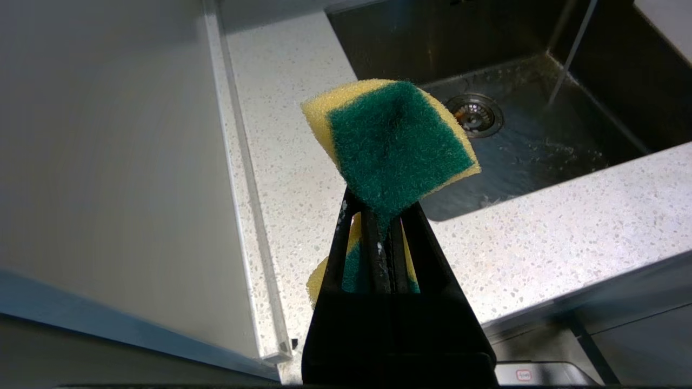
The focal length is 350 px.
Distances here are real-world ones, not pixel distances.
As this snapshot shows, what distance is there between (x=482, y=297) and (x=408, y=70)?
0.522 metres

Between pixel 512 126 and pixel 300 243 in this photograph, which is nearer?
pixel 300 243

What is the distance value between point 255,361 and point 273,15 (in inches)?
17.92

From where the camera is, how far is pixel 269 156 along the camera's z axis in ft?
1.238

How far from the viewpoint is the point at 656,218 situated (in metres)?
0.338

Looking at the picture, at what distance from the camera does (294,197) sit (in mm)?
354

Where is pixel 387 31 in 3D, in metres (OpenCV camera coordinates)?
(0.076, -0.296, 0.611)

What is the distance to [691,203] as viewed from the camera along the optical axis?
345mm

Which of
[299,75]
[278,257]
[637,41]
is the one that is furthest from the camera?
[637,41]

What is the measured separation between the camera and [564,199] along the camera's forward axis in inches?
13.83

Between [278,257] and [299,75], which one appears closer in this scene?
[278,257]

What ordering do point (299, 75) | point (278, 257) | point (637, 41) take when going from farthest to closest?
1. point (637, 41)
2. point (299, 75)
3. point (278, 257)

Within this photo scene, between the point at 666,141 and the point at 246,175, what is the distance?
0.699 metres

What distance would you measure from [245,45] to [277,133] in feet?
0.519

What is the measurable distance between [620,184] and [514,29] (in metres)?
0.460

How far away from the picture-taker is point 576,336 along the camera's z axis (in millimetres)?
998

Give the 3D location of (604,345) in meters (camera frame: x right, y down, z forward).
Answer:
(0.707, 0.392, 0.949)

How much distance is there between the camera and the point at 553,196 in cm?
35.3

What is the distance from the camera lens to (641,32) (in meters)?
0.574

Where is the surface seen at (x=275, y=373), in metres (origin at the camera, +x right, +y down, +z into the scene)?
(-0.054, 0.138, 0.281)

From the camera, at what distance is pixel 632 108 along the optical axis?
2.077 feet

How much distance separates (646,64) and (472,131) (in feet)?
0.954
